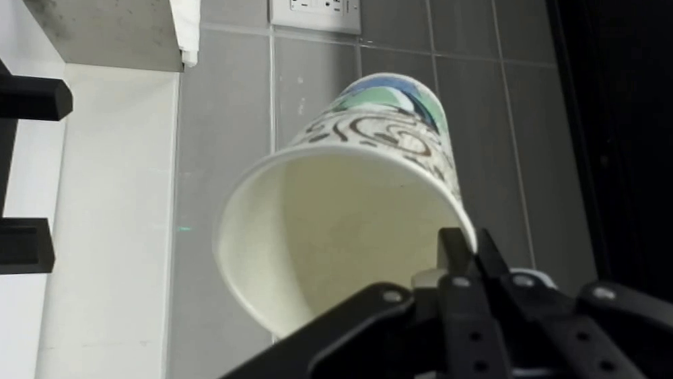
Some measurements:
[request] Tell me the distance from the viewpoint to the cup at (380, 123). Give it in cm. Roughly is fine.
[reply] Approximately 17 cm
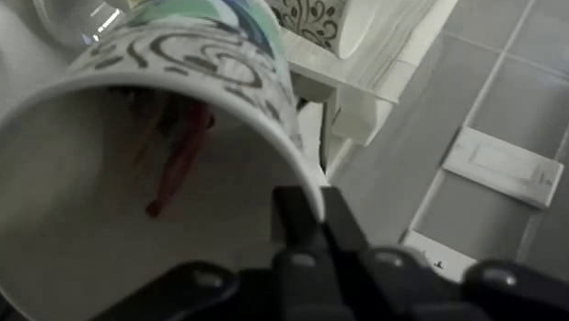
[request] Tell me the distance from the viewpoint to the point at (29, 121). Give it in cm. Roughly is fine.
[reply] Approximately 17 cm
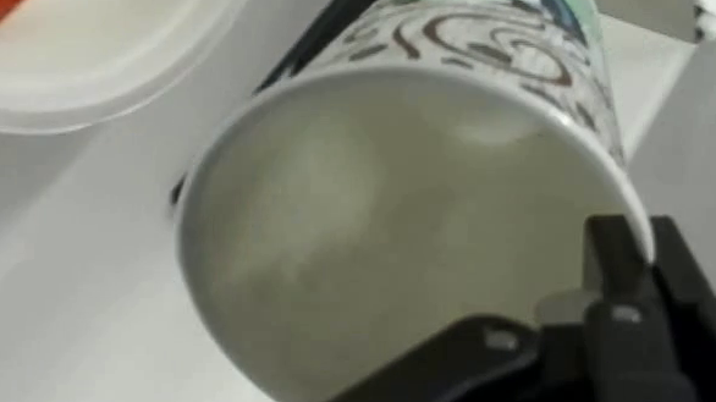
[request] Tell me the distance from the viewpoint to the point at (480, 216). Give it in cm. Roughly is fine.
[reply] Approximately 21 cm
